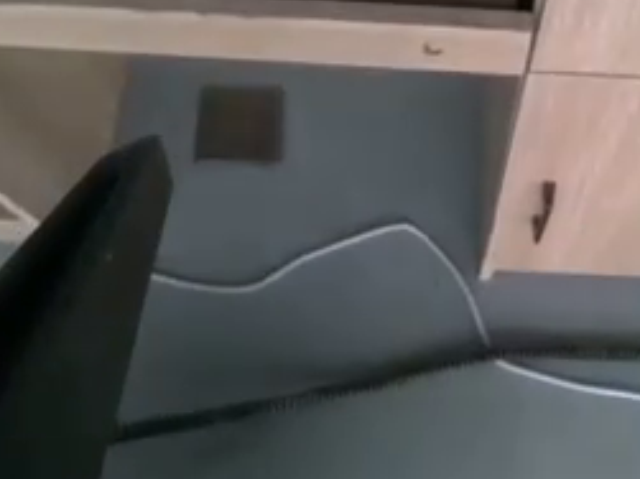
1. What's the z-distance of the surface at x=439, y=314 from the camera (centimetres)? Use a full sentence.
From the viewpoint of this photo, the surface at x=439, y=314 is 106.3 centimetres away.
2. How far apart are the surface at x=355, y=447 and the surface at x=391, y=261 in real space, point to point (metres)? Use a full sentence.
In the real scene, the surface at x=355, y=447 and the surface at x=391, y=261 are separated by 0.240 metres, point to point.
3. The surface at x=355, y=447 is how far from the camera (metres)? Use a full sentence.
Looking through the camera, the surface at x=355, y=447 is about 1.017 metres away.
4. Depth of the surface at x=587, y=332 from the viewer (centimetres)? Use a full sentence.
The range from the camera to the surface at x=587, y=332 is 103.4 centimetres.
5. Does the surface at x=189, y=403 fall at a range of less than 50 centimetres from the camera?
nope
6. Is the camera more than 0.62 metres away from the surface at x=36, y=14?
nope
